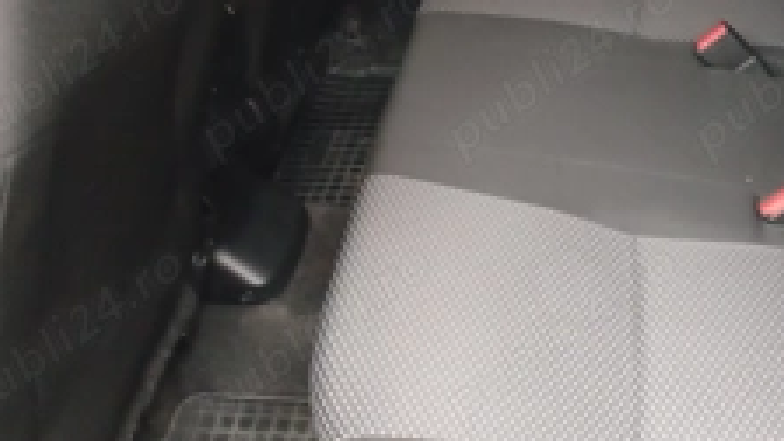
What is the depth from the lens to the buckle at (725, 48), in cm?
132.2
